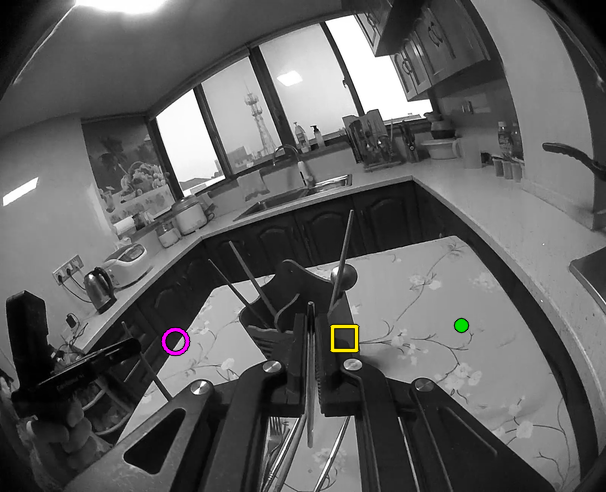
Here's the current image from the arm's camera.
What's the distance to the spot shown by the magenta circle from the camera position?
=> 113.9 centimeters
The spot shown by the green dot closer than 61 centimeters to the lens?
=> Yes
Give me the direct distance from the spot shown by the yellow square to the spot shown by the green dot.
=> 20.8 centimeters
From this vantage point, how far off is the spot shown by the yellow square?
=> 29.2 centimeters
